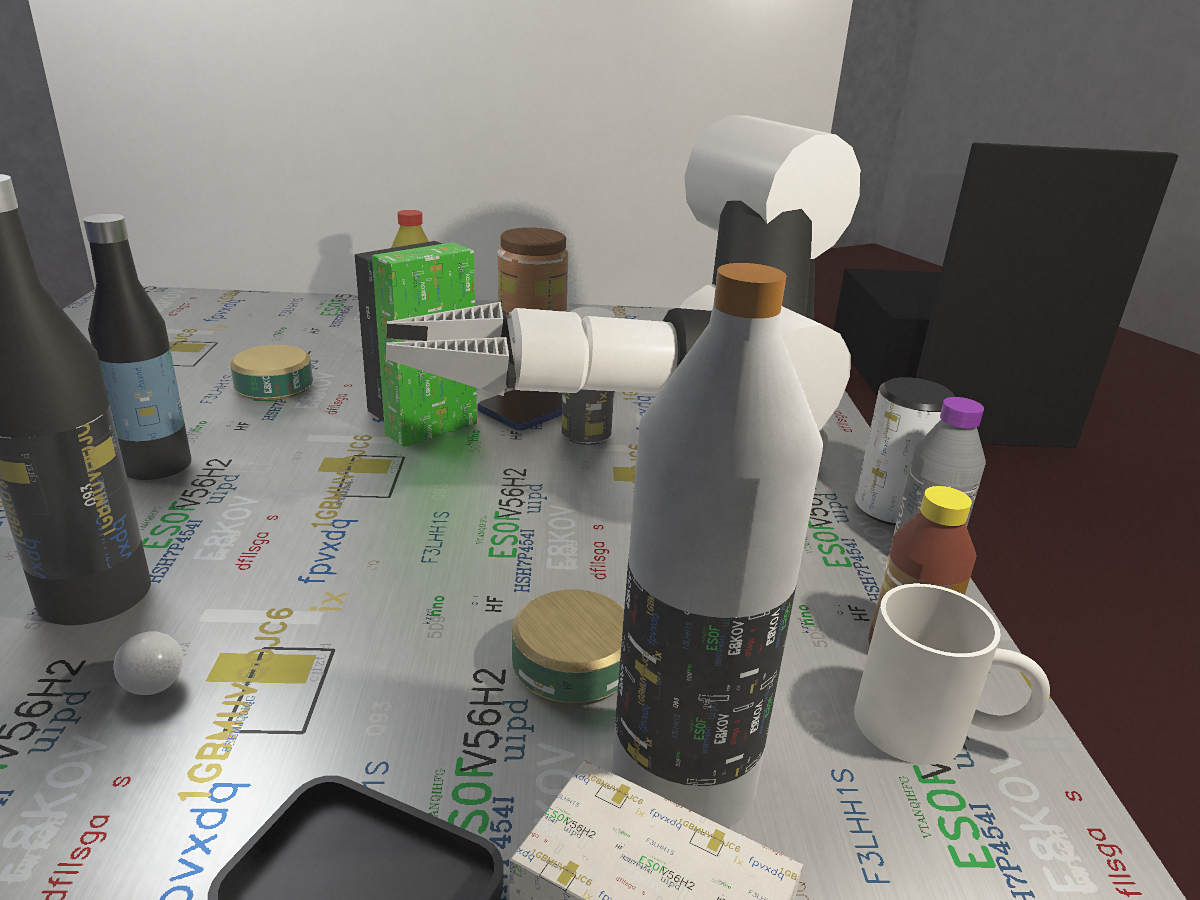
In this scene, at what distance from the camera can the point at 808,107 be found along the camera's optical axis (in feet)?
3.857

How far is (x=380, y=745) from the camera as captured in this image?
20.99 inches

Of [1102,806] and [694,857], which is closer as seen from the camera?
[694,857]

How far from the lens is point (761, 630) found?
425 mm

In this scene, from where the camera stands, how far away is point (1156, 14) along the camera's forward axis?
3.375 metres

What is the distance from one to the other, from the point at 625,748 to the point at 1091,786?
295 millimetres

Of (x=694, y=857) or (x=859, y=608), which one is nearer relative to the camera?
(x=694, y=857)

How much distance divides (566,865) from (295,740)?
214 mm

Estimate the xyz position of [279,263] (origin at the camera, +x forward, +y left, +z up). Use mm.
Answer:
(1258, 465, 271)

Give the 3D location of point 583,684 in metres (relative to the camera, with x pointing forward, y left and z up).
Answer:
(0.561, 0.011, -0.152)

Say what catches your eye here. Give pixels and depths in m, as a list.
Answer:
- bottle (134, 358): 0.741 m

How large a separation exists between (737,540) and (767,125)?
0.458m

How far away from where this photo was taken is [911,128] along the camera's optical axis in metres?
4.463

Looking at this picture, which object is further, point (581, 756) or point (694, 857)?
point (581, 756)

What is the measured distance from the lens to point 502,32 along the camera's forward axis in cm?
112.3

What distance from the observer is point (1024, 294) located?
2.424 meters

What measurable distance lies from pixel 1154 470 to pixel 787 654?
8.025 feet

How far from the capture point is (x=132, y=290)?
0.731m
